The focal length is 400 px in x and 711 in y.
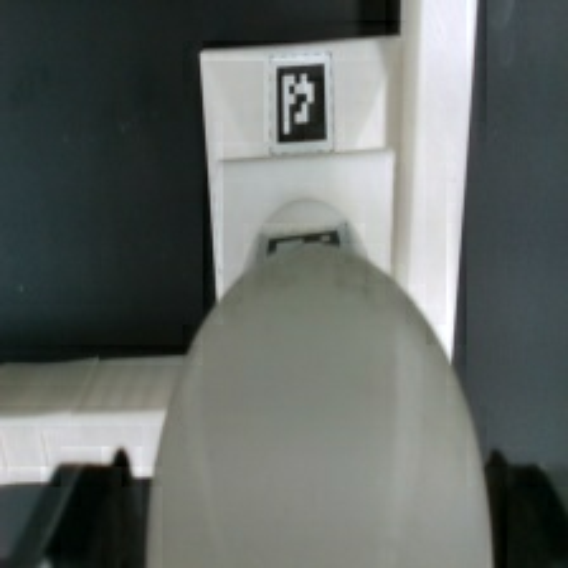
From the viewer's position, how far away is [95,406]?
188 millimetres

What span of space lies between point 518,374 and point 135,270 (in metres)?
0.197

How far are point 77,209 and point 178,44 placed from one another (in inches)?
2.69

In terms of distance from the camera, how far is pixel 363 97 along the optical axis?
16.7cm

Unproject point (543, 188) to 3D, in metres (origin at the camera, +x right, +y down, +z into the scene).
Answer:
(0.119, -0.024, 0.187)

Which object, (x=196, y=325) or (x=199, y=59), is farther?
(x=196, y=325)

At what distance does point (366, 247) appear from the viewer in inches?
5.06

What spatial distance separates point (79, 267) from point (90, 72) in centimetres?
5.5

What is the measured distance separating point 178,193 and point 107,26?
50mm

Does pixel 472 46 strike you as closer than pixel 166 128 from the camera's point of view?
Yes

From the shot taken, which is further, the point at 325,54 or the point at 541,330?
the point at 541,330

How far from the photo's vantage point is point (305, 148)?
0.162m

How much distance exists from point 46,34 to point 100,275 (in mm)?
65

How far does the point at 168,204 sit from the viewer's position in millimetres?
192

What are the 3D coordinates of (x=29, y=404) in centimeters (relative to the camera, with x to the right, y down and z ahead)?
(-12.3, 3.3, 19.0)

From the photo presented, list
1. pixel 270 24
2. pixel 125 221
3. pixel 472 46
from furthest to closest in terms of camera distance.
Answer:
pixel 125 221 → pixel 270 24 → pixel 472 46

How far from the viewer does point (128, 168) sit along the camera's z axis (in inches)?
7.44

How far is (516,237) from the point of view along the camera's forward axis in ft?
0.630

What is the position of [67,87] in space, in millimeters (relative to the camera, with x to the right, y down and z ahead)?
(-100, -49, 182)

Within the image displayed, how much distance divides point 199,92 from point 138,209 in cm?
4.4

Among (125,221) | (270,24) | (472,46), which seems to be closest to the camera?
(472,46)

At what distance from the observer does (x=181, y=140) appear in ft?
0.609

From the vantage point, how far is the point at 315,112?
164mm
